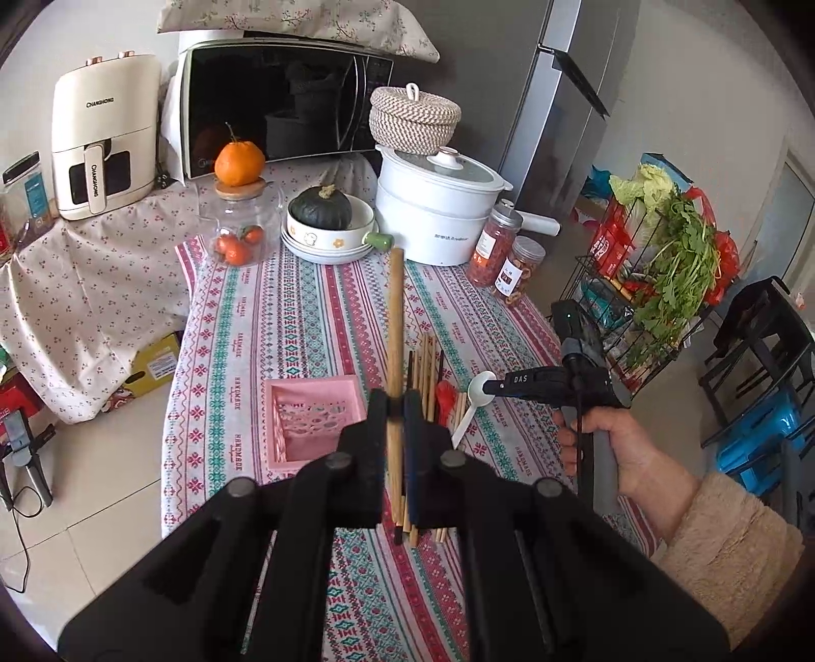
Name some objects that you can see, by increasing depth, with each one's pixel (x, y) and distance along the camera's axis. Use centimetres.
- pink plastic basket: [306, 418], 26.8 cm
- red plastic spoon: [445, 393], 36.9 cm
- orange fruit: [239, 163], 37.4 cm
- glass jar: [247, 218], 43.3 cm
- woven basket: [408, 119], 44.4 cm
- orange fruit: [238, 253], 44.9 cm
- black microwave oven: [290, 98], 45.8 cm
- dark green pumpkin: [326, 208], 45.9 cm
- glass jar: [525, 254], 46.2 cm
- white electric pot: [436, 208], 47.3 cm
- white bowl: [360, 232], 48.0 cm
- glass jar: [496, 238], 49.4 cm
- orange fruit: [254, 235], 49.5 cm

